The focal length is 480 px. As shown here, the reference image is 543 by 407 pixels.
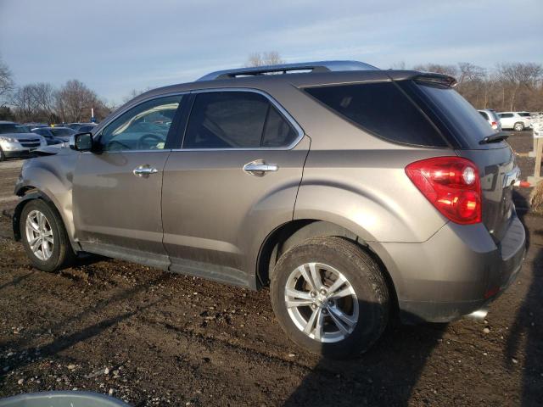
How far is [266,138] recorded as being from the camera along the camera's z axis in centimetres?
340

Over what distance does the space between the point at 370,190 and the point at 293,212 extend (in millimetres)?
532

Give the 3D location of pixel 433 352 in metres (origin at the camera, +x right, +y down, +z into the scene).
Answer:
(1.09, 1.00, 3.19)

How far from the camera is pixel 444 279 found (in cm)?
273

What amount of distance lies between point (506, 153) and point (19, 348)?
3.64m

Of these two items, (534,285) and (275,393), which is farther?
(534,285)

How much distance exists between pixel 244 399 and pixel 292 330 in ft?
2.17

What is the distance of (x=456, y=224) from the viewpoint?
271cm

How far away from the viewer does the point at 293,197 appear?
312cm

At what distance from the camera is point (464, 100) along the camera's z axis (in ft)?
11.7

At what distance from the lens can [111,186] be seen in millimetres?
4129

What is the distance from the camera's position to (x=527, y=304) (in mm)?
3889

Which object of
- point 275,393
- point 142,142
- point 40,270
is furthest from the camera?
point 40,270

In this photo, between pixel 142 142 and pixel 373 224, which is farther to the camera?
pixel 142 142

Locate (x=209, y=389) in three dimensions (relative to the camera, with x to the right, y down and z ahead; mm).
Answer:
(-362, 1095, 2803)

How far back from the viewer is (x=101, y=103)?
227ft

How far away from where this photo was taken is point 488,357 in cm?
310

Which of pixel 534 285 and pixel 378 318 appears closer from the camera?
pixel 378 318

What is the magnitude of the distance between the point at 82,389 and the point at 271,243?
1.50 metres

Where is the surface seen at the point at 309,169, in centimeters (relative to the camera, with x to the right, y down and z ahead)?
(25, -22, 310)

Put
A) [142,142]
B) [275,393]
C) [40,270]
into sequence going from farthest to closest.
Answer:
[40,270], [142,142], [275,393]

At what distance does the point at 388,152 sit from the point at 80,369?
236 centimetres

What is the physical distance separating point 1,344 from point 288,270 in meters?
2.11
